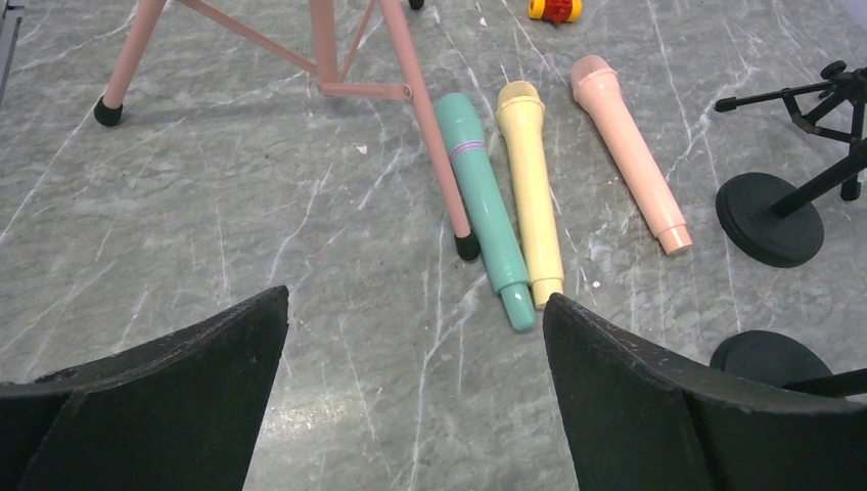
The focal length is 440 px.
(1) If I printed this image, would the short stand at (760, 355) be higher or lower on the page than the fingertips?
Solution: lower
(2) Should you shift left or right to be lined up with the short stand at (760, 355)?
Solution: right
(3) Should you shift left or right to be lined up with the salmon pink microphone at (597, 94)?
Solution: right
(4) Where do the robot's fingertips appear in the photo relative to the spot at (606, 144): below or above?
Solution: below
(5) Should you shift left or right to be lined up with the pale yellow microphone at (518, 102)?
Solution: right
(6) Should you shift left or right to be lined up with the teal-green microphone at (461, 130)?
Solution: right
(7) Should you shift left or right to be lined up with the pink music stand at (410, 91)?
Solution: left
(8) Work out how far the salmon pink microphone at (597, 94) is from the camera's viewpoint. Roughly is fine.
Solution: ~47 centimetres
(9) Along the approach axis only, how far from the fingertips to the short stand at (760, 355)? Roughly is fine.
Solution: ~9 centimetres
